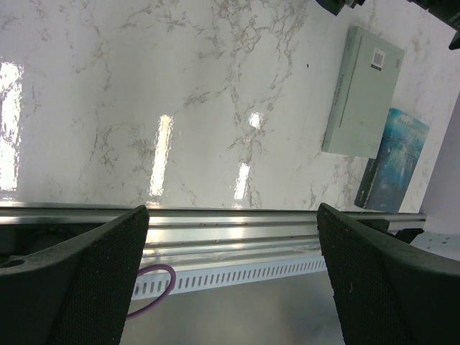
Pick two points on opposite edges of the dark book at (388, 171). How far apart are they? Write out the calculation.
Physical span ≈ 21.2 cm
Edges: (374, 209), (410, 116)
Apparent span = √((410 − 374)² + (209 − 116)²) = 100 px
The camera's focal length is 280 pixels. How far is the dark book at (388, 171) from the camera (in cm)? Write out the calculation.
Distance = focal length × physical span / apparent span = 280 × 21.2 / 100 = 59.4 cm
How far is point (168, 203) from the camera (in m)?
0.395
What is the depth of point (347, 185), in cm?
58.8
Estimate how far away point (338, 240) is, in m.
0.115
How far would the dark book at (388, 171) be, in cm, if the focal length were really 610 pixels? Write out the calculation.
Distance = focal length × physical span / apparent span = 610 × 21.2 / 100 = 129.3 cm
